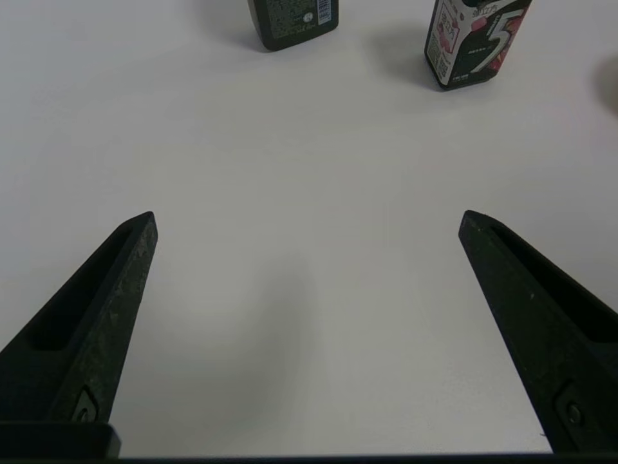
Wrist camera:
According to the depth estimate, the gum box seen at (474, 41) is 25.9 cm from the camera.
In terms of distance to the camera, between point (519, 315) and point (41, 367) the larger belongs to point (519, 315).
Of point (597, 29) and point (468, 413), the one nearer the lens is point (468, 413).
